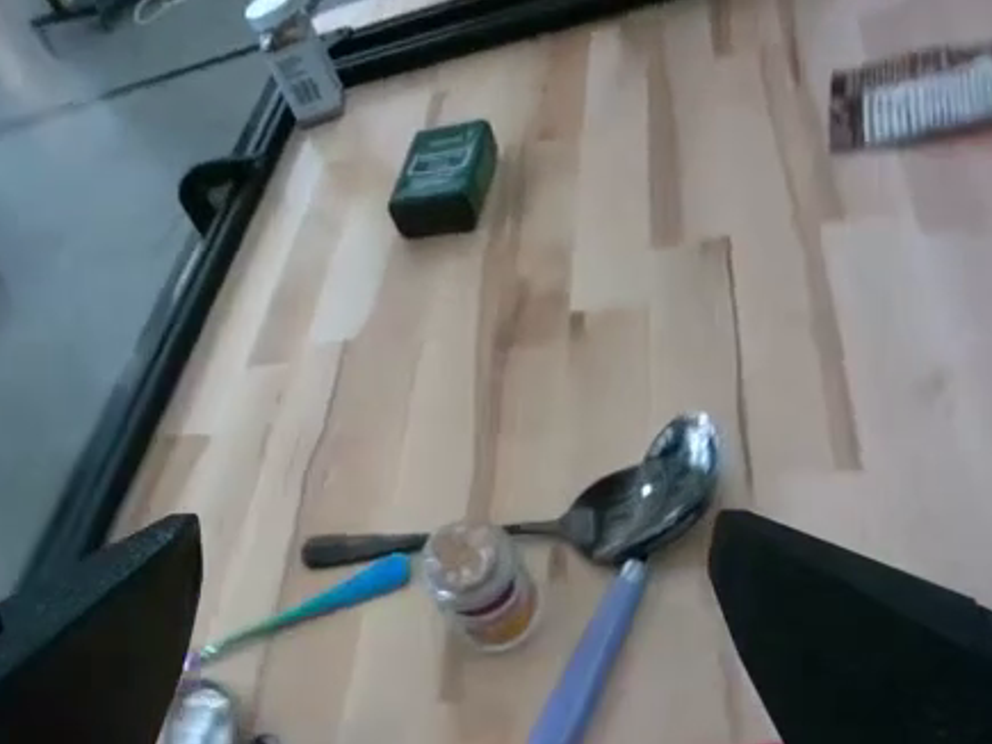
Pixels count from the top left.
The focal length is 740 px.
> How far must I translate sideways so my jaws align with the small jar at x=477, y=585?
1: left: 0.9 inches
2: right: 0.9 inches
2
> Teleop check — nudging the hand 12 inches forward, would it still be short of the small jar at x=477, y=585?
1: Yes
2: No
2
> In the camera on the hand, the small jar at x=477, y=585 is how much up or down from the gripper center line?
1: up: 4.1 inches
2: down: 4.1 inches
2
